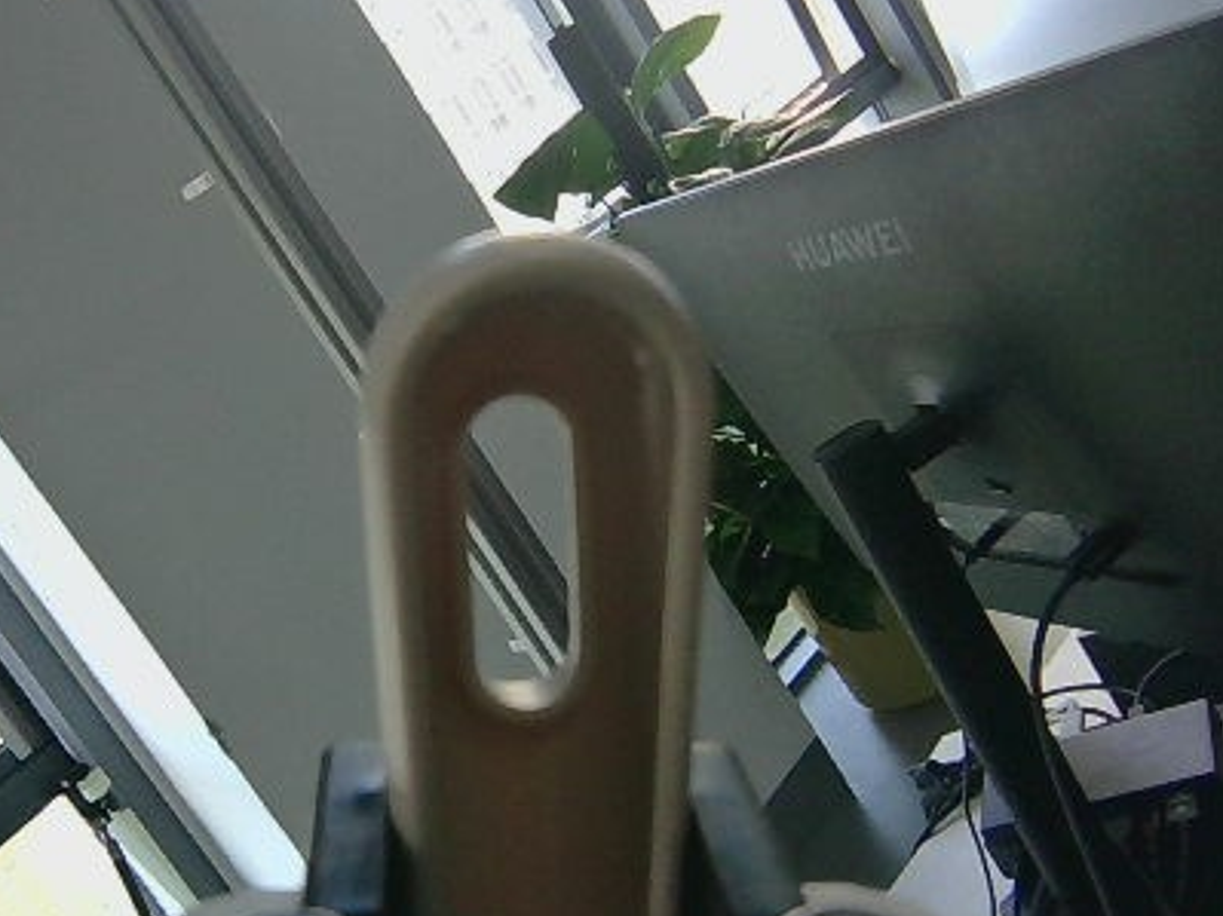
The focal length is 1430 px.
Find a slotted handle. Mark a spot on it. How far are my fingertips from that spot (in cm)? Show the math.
Where the fingertips would meet: pixel (533, 807), depth ≈ 15.9 cm
Slotted handle: pixel (534, 791), depth ≈ 13.4 cm
Forward = object depth − fingertip depth = 13.4 − 15.9 = -2.5 cm
Right of the fingertips ≈ -0.2 cm
Down from the fingertips ≈ -0.8 cm
Total distance = √(forward² + right² + down²) = √((-2.5)² + (-0.2)² + (-0.8)²) = 2.6 cm
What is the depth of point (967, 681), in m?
0.749
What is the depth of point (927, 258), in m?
0.682
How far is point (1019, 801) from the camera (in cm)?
76.4
